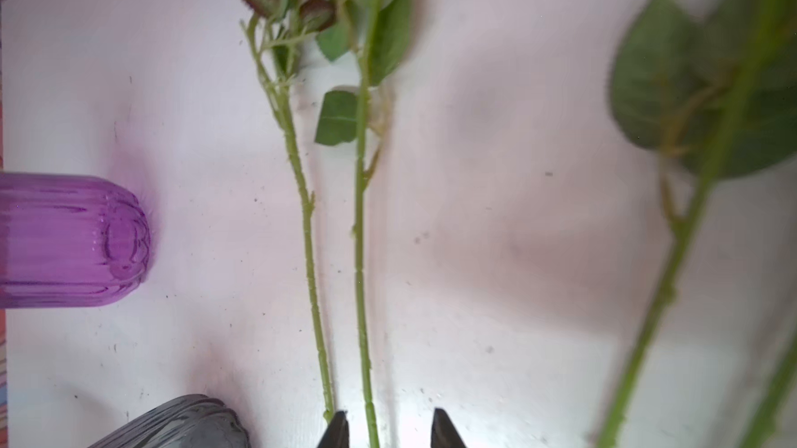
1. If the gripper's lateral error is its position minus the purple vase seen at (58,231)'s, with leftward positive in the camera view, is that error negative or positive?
Negative.
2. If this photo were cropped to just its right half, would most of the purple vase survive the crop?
No.
